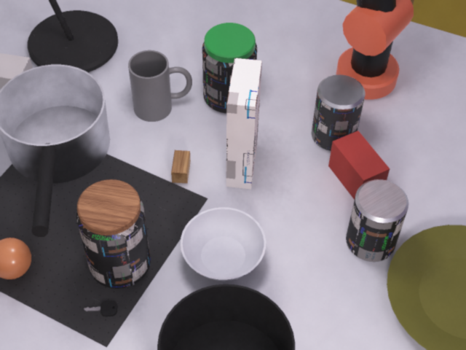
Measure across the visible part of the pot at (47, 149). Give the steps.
Physical size ≈ 15.9 cm
Edge pixels: (11, 161), (108, 129)
Size in the image = √((108 - 11)² + (161 - 129)²) = 102 px
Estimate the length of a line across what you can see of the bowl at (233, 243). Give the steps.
Physical size ≈ 12.1 cm
Edge pixels: (180, 243), (265, 243)
Size in the image = 265 - 180 = 85 px
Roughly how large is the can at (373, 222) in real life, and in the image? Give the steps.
Physical size ≈ 12.4 cm
Edge pixels: (362, 259), (388, 180)
Size in the image = √((388 - 362)² + (259 - 180)²) = 83 px
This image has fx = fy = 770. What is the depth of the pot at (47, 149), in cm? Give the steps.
Distance from the camera = focal length × physical size / size in the image = 770 × 15.9 / 102 = 120.0 cm
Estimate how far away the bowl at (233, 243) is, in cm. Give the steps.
Distance from the camera = focal length × physical size / size in the image = 770 × 12.1 / 85 = 109.6 cm
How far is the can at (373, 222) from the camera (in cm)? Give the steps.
Distance from the camera = focal length × physical size / size in the image = 770 × 12.4 / 83 = 115.0 cm
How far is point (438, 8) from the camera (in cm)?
275.7
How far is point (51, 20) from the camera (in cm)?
142.5
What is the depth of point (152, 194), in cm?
120.8
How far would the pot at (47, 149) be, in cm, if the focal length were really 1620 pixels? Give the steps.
Distance from the camera = focal length × physical size / size in the image = 1620 × 15.9 / 102 = 252.5 cm
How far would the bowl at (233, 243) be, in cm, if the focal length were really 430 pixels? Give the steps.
Distance from the camera = focal length × physical size / size in the image = 430 × 12.1 / 85 = 61.2 cm
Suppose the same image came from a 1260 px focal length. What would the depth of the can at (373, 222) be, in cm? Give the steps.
Distance from the camera = focal length × physical size / size in the image = 1260 × 12.4 / 83 = 188.2 cm
